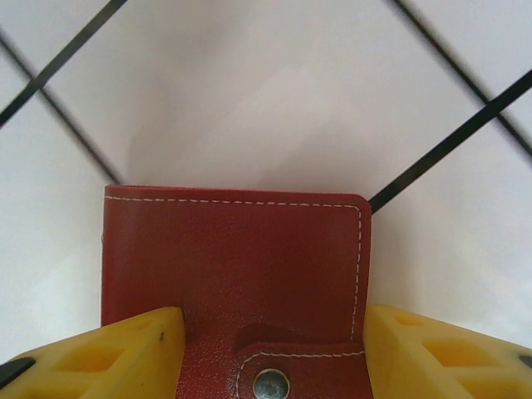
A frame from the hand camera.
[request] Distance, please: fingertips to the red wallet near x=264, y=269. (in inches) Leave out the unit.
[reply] 0.7
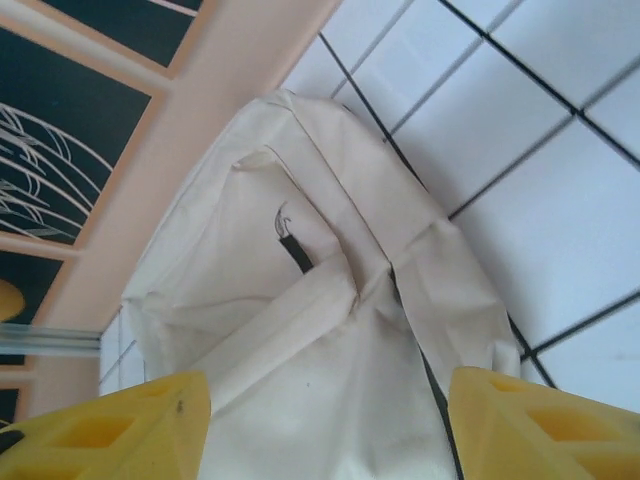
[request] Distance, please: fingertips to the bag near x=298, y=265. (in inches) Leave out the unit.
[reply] 8.0
